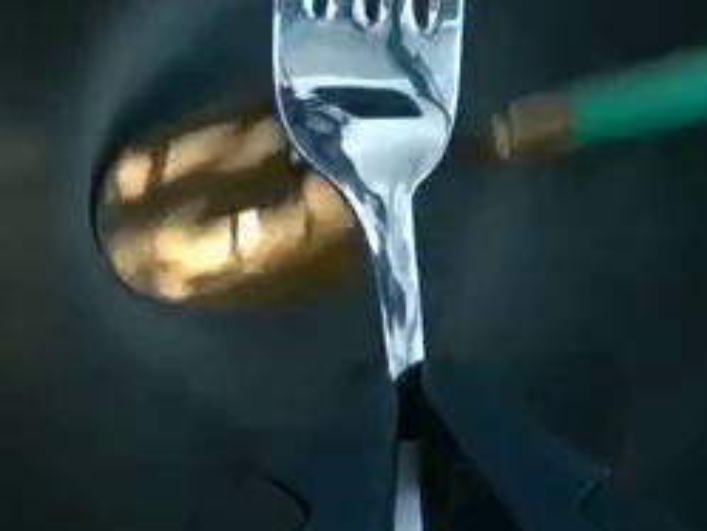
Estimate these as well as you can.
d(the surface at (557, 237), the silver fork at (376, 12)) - 6.6 cm
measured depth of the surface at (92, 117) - 15.0 cm
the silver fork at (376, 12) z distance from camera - 12.4 cm
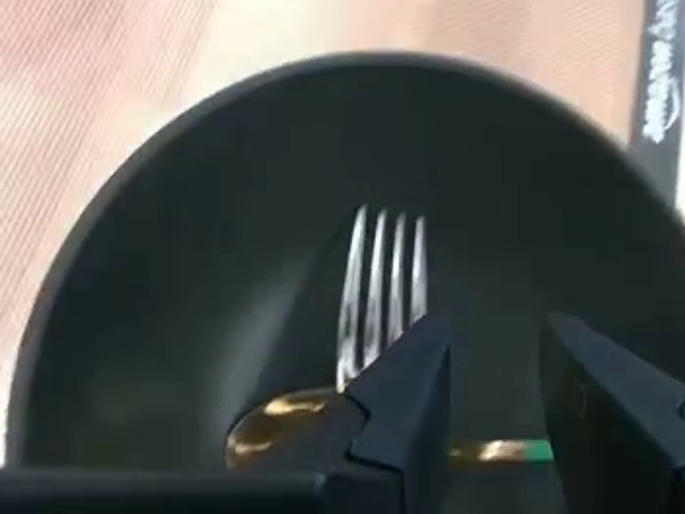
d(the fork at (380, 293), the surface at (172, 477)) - 14.4 cm
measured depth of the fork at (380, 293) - 18.0 cm
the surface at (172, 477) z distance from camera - 3.8 cm
